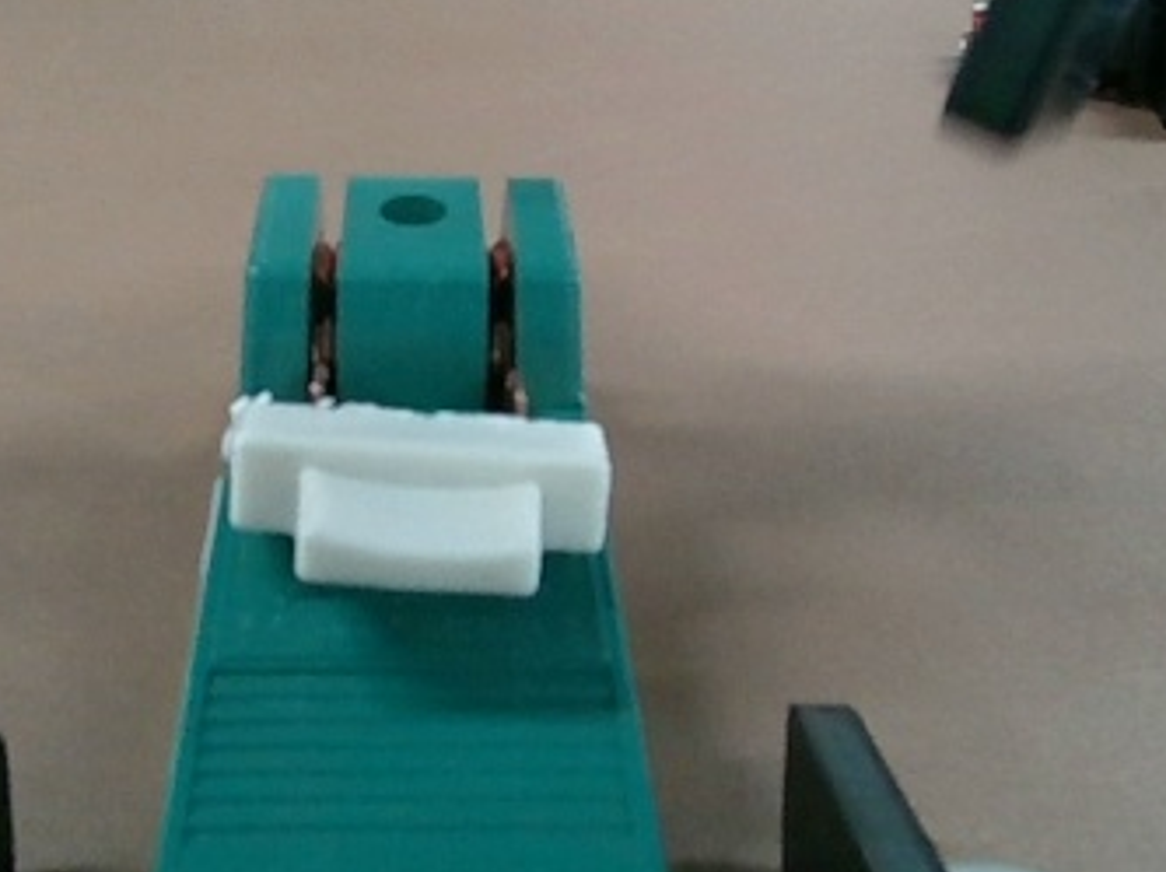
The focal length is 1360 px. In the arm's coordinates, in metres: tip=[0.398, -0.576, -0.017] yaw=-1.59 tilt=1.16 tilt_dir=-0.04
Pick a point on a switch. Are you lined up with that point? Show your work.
Switch: pixel (411, 730)
Where the gripper would land, going straight down: (395, 783)
Gap right in the picture ≈ 0.002 m
Gap up in the picture ≈ -0.025 m (as if seen from straight overhead; perspective puts the point's pixel above the landing spot)
Picture right, in the arm's axes = (cos(yaw), sin(yaw)) = (cos(-1.59), sin(-1.59)) = (-0.019, -1.000)
Picture up, in the arm's axes = (-sin(yaw), cos(yaw)) = (1.000, -0.019)
Move = gap right · picture right + gap up · picture up = 0.002 · (-0.019, -1.000) + (-0.025) · (1.000, -0.019) = (-0.025, -0.002) m
Goal = tip + move = (0.398, -0.576) + (-0.025, -0.002) = (0.373, -0.578) m
Length of the move = √((-0.025)² + (-0.002)²) = 0.025 m
Lined up (within 0.02 m)? 0.025 ≥ 0.02, so no
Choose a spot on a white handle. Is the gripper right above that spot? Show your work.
White handle: pixel (418, 492)
Where the gripper would land, going straight down: (395, 783)
Gap right in the picture ≈ 0.003 m
Gap up in the picture ≈ -0.008 m (as if seen from straight overhead; perspective puts the point's pixel above the landing spot)
Picture right, in the arm's axes = (cos(yaw), sin(yaw)) = (cos(-1.59), sin(-1.59)) = (-0.019, -1.000)
Picture up, in the arm's axes = (-sin(yaw), cos(yaw)) = (1.000, -0.019)
Move = gap right · picture right + gap up · picture up = 0.003 · (-0.019, -1.000) + (-0.008) · (1.000, -0.019) = (-0.008, -0.003) m
Goal = tip + move = (0.398, -0.576) + (-0.008, -0.003) = (0.390, -0.579) m
Length of the move = √((-0.008)² + (-0.003)²) = 0.009 m
Lined up (within 0.02 m)? 0.009 < 0.02, so yes
